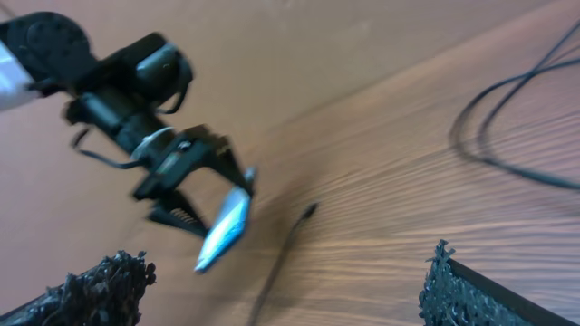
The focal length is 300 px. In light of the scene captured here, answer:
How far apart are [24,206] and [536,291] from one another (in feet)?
3.495

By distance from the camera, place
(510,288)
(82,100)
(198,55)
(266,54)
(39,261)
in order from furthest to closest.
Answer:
1. (39,261)
2. (198,55)
3. (266,54)
4. (82,100)
5. (510,288)

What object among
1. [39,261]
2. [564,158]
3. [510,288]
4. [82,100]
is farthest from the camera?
[39,261]

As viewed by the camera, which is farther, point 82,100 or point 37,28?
point 82,100

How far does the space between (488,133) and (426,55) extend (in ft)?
0.864

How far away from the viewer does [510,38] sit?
0.424m

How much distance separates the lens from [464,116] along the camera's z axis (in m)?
0.370

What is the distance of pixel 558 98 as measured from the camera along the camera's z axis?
0.994 ft

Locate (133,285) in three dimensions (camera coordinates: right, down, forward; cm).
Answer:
(-4.7, 3.8, 8.8)

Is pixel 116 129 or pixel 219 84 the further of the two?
pixel 219 84

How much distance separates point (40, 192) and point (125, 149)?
0.738 m

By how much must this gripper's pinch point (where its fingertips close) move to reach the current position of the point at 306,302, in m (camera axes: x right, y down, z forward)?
(0.021, 0.118, 0.225)

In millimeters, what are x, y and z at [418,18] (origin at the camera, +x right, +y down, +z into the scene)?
(223, -244, 498)

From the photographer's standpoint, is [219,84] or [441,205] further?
[219,84]

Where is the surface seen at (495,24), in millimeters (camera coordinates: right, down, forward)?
(333, -219, 467)

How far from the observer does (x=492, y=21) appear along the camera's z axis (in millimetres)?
465

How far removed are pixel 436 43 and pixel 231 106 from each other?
0.495 meters

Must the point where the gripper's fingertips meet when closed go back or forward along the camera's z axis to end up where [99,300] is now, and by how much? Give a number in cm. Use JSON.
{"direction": "back", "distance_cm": 2.1}

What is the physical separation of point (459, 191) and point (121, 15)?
31.73 inches

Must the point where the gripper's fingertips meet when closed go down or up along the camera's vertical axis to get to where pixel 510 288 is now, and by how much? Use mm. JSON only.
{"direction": "down", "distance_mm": 59}

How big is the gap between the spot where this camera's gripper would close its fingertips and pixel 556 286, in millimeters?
218

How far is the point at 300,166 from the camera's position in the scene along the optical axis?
21.43 inches

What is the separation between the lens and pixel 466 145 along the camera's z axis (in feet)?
1.099

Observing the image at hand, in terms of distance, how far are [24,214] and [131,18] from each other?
59.9 centimetres

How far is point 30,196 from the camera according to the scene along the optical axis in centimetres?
80.4

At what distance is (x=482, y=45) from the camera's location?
45.5 cm

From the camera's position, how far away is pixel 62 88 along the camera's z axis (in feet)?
0.965
